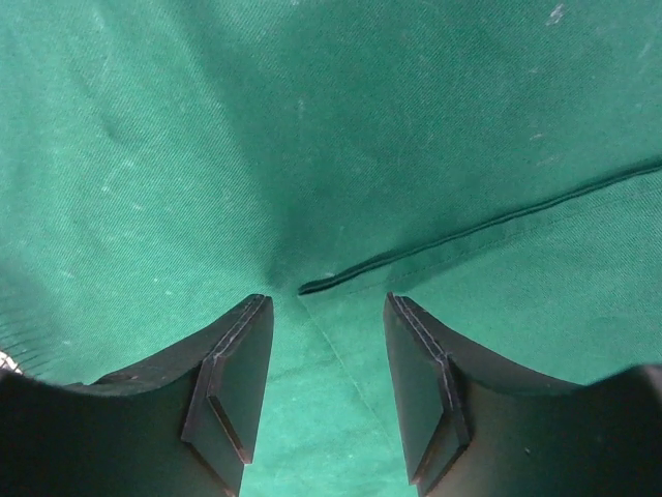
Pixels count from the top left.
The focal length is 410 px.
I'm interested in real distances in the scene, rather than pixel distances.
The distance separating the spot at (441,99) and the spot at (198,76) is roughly 0.068 m.
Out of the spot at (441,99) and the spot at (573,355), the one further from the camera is the spot at (573,355).
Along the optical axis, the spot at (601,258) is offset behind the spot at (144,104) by 0.034 m.
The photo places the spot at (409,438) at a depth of 0.108 m.
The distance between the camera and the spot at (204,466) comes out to 0.073 m.
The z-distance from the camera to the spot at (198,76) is 0.111 m.
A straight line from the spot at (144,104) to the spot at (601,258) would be 0.164 m long.
